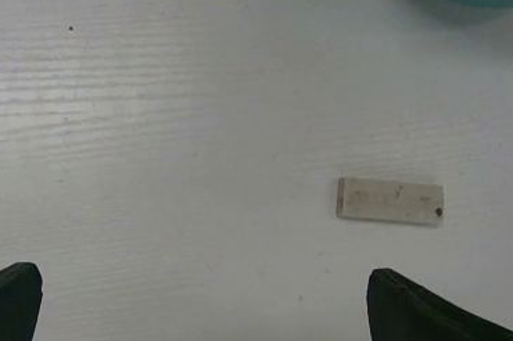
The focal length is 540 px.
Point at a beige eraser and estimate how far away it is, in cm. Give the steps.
Location: (362, 198)
Opposite edges: (337, 197), (442, 206)
Span in the image = √((442 - 337)² + (206 - 197)²) = 105 px
Physical span ≈ 5.5 cm
Depth = focal length × physical span / span in the image = 540 × 5.5 / 105 = 28.3 cm
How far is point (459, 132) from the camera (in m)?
0.291
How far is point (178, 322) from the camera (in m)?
0.278
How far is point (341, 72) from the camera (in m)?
0.286
